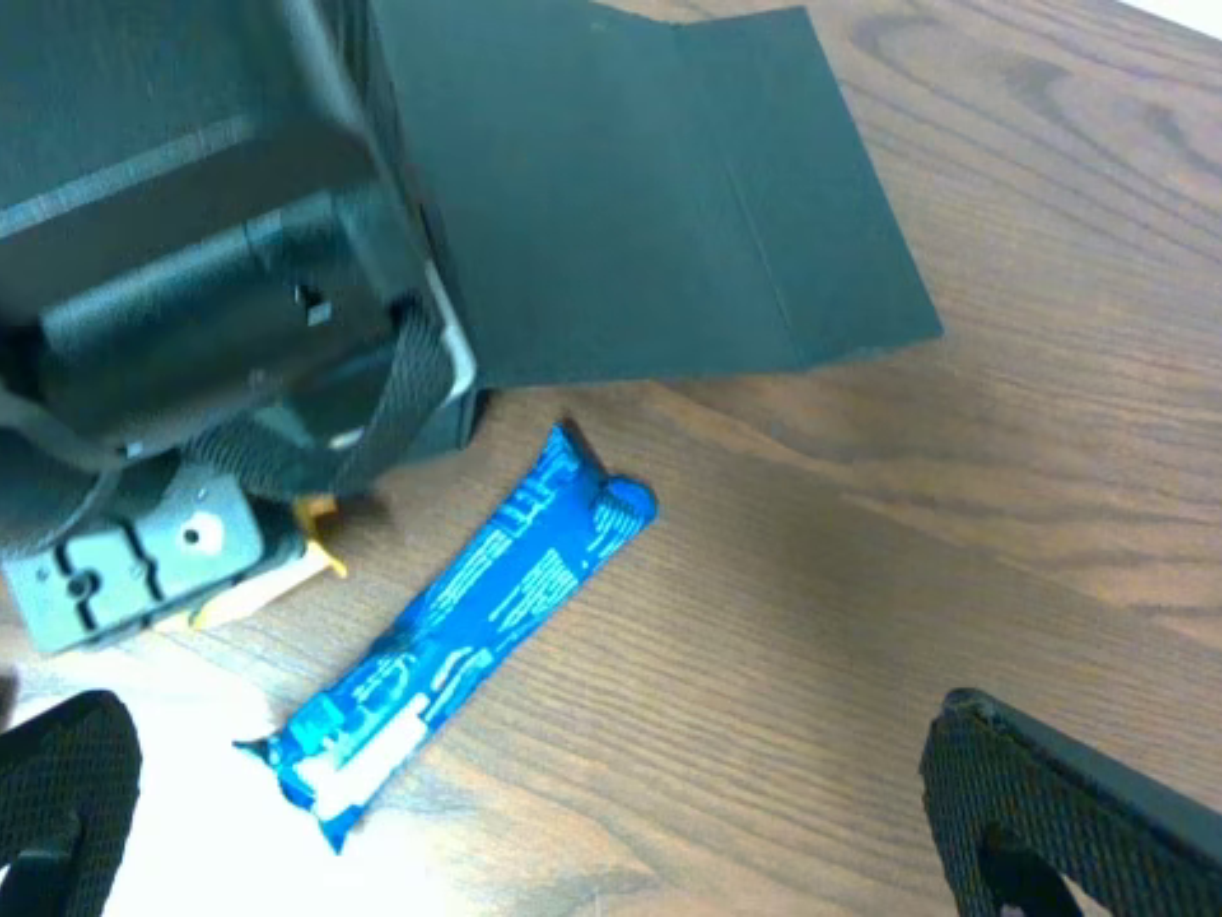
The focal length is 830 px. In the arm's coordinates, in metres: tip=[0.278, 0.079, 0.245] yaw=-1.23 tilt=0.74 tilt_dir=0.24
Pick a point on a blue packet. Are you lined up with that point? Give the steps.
Blue packet: pixel (574, 513)
Going straight down, the gripper lands at: (466, 726)
Error right in the picture ≈ 0.039 m
Error up in the picture ≈ 0.080 m
Picture right, in the arm's axes = (cos(yaw), sin(yaw)) = (cos(-1.23), sin(-1.23)) = (0.334, -0.942)
Picture up, in the arm's axes = (-sin(yaw), cos(yaw)) = (0.942, 0.334)
Move = error right · picture right + error up · picture up = 0.039 · (0.334, -0.942) + 0.080 · (0.942, 0.334) = (0.088, -0.010) m
Target = tip + move = (0.278, 0.079) + (0.088, -0.010) = (0.366, 0.069) m
Length of the move = √(0.088² + (-0.010)²) = 0.089 m
Lined up (within 0.02 m)? 0.089 ≥ 0.02, so no
